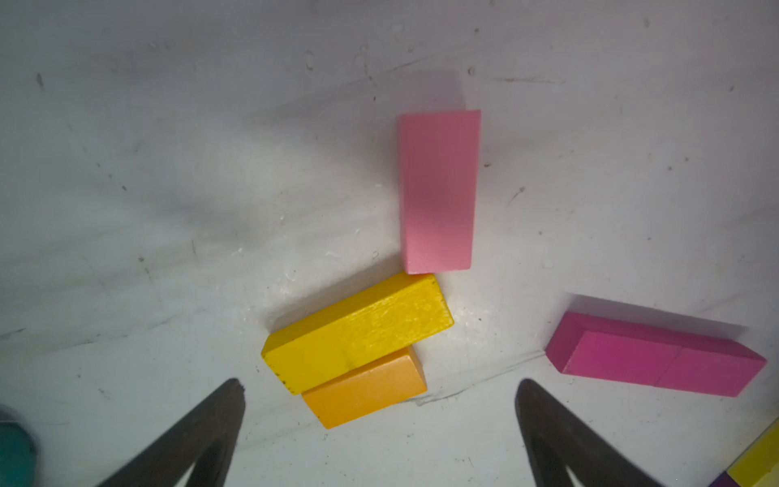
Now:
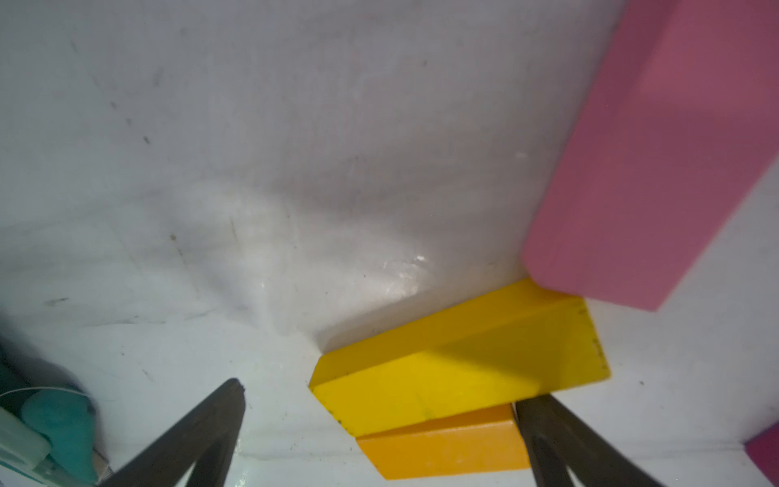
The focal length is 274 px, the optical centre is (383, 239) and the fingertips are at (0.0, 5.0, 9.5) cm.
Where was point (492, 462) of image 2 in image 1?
[401, 391]
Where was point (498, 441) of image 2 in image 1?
[402, 373]
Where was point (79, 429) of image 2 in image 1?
[21, 471]
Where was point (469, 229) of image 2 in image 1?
[358, 231]
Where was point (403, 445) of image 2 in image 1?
[334, 394]
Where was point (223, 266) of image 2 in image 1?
[184, 277]
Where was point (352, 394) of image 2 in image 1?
[293, 357]
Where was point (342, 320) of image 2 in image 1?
[281, 306]
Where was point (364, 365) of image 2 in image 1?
[299, 332]
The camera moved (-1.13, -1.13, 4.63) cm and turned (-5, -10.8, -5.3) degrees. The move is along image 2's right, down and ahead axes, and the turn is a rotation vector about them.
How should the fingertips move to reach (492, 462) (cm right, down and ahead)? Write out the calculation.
Match in image 1: (401, 391)
Lens distortion: small
Corrected for the turn = (401, 391) rotated by (5, 10.8, 5.3) degrees = (439, 368)
Shift in y = 368 - 462 = -94 px
Pixels from centre = 368 - 239 = 129 px
Depth = (focal length · move down - pixels from centre · move ahead) / shift = (274 · (-1.13) - 129 · 4.63) / (-94) = (-309.62 - 597.27) / (-94) = -906.89 / (-94) = 9.6 cm
Right of the camera ≈ 3.9 cm
Down from the camera ≈ 7.4 cm
Offset = (right, down, depth) - fingertips = (3.9, 7.4, 9.6) - (0.0, 5.0, 9.5) = (3.9, 2.4, 0.1) cm
Is that point where the fingertips would close? no
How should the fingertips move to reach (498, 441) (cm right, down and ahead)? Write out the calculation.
Match in image 1: (402, 373)
Lens distortion: small
Corrected for the turn = (402, 373) rotated by (5, 10.8, 5.3) degrees = (442, 351)
Shift in y = 351 - 441 = -90 px
Pixels from centre = 351 - 239 = 112 px
Depth = (focal length · move down - pixels from centre · move ahead) / shift = (274 · (-1.13) - 112 · 4.63) / (-90) = (-309.62 - 518.56) / (-90) = -828.18 / (-90) = 9.2 cm
Right of the camera ≈ 3.9 cm
Down from the camera ≈ 6.4 cm
Offset = (right, down, depth) - fingertips = (3.9, 6.4, 9.2) - (0.0, 5.0, 9.5) = (3.9, 1.4, -0.3) cm
Is that point where the fingertips would close? maybe
